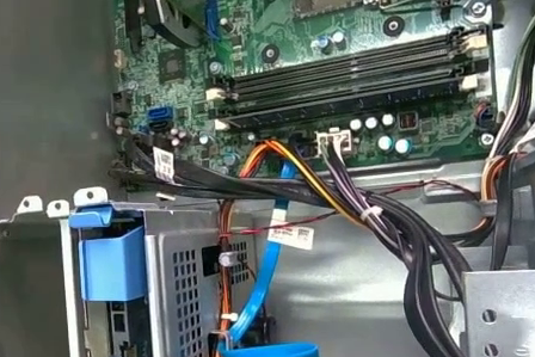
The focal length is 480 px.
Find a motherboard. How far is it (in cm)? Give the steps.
Location: (351, 44)
Edges: (115, 57), (490, 57)
Size in pixels = 490 - 115 = 375 px
True size ≈ 24.5 cm
Distance from the camera = focal length · true size / size in pixels = 480 · 24.5 / 375 = 31.4 cm
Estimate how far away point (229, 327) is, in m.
0.268
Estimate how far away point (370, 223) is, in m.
0.232
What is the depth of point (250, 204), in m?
0.320
